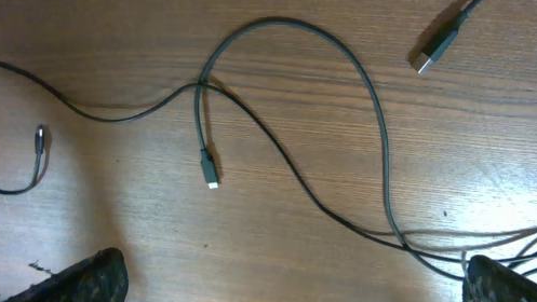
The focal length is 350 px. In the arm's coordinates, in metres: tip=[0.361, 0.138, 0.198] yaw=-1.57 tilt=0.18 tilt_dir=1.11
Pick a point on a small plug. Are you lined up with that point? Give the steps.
Small plug: pixel (209, 168)
Going straight down, the gripper lands at: (340, 99)
Offset right in the image ≈ -0.117 m
Offset up in the image ≈ -0.070 m
Image right, in the arm's axes = (cos(yaw), sin(yaw)) = (cos(-1.57), sin(-1.57)) = (0.001, -1.000)
Image up, in the arm's axes = (-sin(yaw), cos(yaw)) = (1.000, 0.001)
Move = offset right × image right + offset up × image up = -0.117 × (0.001, -1.000) + (-0.070) × (1.000, 0.001) = (-0.070, 0.117) m
Target = tip + move = (0.361, 0.138) + (-0.070, 0.117) = (0.291, 0.255) m
Length of the move = √((-0.070)² + 0.117²) = 0.136 m
Lined up (within 0.02 m)? 0.136 ≥ 0.02, so no
